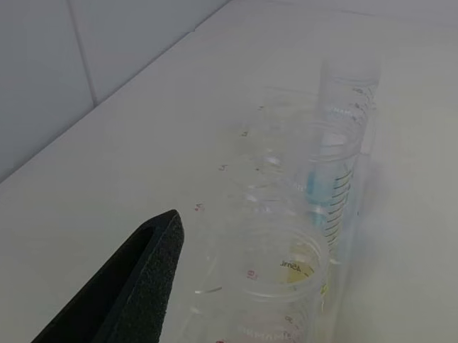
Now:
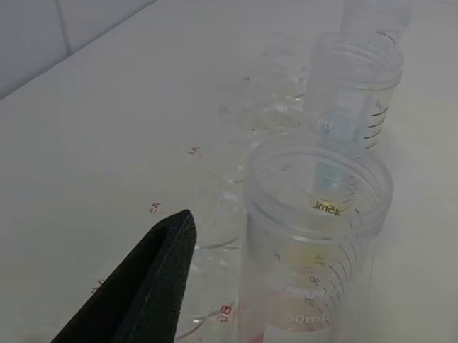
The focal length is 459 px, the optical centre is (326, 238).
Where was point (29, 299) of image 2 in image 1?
hidden
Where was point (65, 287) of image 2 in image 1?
hidden
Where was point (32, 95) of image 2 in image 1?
[64, 146]
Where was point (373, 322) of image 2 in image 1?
out of view
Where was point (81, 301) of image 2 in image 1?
hidden
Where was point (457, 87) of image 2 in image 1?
[451, 114]
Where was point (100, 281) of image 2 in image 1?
hidden
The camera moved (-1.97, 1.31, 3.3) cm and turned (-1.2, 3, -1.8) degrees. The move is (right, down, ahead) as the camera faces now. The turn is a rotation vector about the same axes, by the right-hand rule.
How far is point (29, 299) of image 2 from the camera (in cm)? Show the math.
Match in image 1: hidden, so can't triangulate
Depth by eye ≈ 21.1 cm
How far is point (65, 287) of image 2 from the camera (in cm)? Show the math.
Match in image 1: hidden, so can't triangulate
Depth by eye ≈ 21.9 cm
